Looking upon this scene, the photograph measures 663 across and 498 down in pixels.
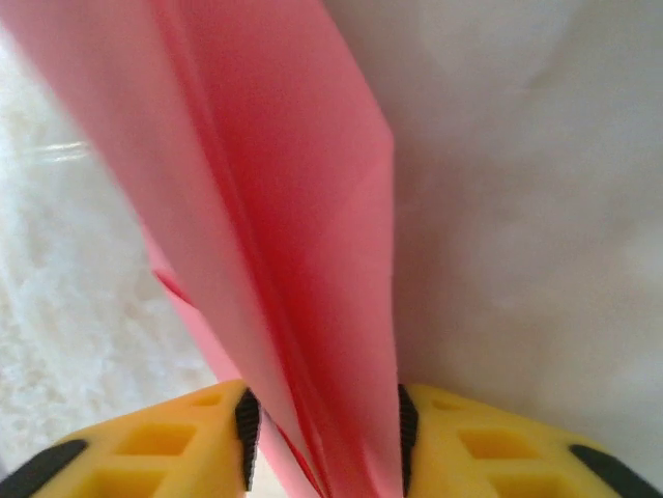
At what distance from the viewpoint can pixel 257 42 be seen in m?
0.08

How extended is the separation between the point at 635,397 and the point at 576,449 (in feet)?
0.06

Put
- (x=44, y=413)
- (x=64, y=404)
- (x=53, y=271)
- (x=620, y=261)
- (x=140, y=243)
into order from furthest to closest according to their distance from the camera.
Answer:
(x=44, y=413) > (x=64, y=404) > (x=53, y=271) > (x=140, y=243) > (x=620, y=261)

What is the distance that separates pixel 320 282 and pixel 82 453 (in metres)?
0.05

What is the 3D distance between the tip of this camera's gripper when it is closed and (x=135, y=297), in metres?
0.10

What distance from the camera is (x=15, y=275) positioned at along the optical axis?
0.22 metres

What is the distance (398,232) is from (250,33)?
4.8 cm

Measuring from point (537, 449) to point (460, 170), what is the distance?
0.05 meters

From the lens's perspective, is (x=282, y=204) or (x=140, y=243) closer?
(x=282, y=204)

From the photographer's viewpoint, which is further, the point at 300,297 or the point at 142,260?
the point at 142,260

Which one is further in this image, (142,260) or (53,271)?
(53,271)

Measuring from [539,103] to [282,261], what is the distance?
0.06 metres

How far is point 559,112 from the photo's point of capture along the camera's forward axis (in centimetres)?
6.3

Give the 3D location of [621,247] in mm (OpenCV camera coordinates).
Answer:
(47, -1, 64)

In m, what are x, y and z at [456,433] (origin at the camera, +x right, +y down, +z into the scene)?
(0.022, 0.030, 0.068)

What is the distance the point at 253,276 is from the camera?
3.66 inches

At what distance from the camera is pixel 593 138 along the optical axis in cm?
6.1

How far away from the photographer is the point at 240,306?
3.59 inches

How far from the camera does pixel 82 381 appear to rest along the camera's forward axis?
22.0 cm

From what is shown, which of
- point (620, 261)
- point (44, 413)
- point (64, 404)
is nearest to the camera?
point (620, 261)

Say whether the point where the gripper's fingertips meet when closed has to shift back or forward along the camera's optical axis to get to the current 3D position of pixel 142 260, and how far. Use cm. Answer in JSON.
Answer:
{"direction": "forward", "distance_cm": 5.0}

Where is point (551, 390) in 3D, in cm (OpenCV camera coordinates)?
(4.4, 2.7, 7.8)

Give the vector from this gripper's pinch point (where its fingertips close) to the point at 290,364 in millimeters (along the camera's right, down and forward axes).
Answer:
(-9, -8, 2)

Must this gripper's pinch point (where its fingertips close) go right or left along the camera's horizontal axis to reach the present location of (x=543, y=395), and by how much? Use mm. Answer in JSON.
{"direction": "right", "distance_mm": 42}

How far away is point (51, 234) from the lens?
17.9 cm

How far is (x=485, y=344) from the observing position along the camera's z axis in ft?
0.27

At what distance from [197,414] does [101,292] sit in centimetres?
12.2
